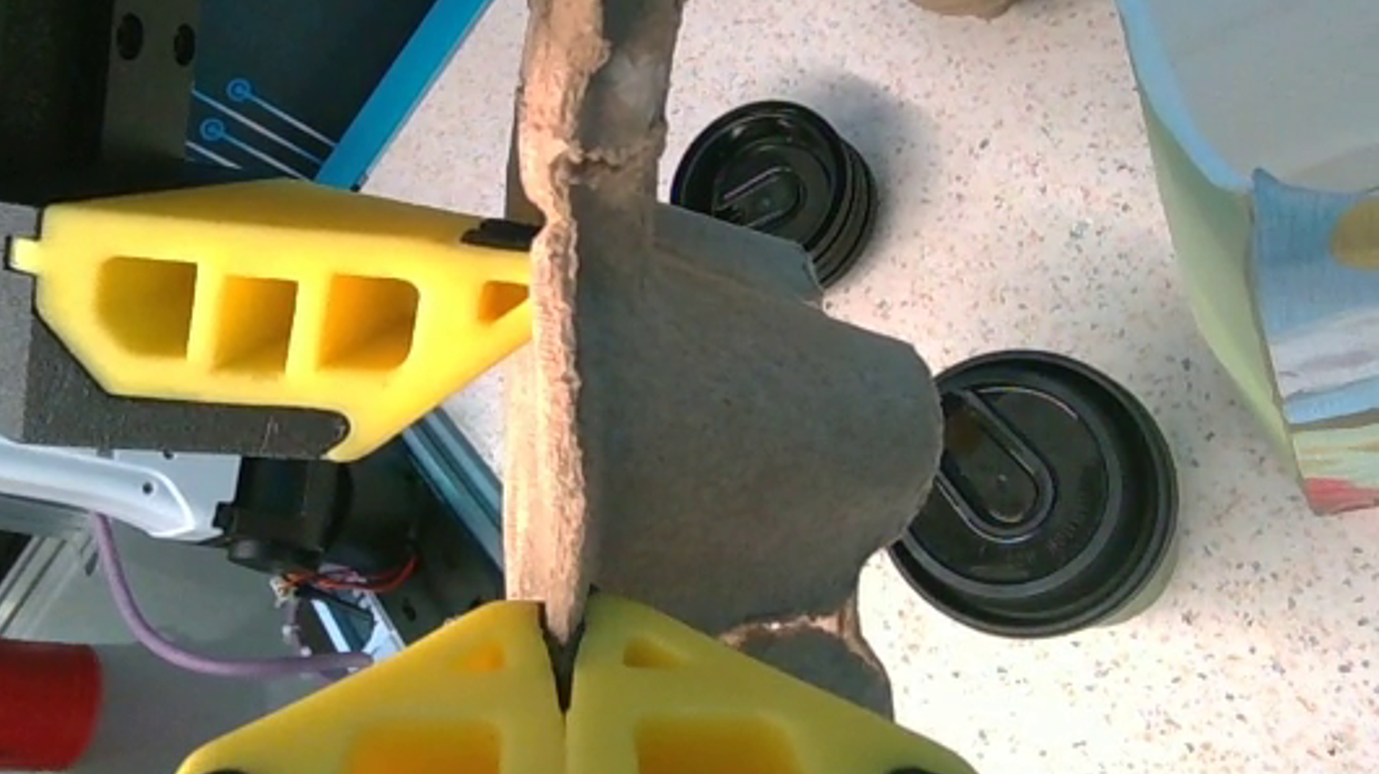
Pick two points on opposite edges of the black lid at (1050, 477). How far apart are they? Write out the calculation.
Real span ≈ 8.5 cm
Opposite edges: (1007, 633), (1081, 366)
Span in pixels = √((1081 − 1007)² + (633 − 366)²) = 277 px
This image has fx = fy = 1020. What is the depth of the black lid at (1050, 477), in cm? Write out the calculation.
Depth = focal length × real span / span in pixels = 1020 × 8.5 / 277 = 31.3 cm
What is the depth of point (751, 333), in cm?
10.3
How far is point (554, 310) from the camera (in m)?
0.09
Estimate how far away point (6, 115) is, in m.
0.12
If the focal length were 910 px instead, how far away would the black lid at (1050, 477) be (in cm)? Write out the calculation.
Depth = focal length × real span / span in pixels = 910 × 8.5 / 277 = 27.9 cm
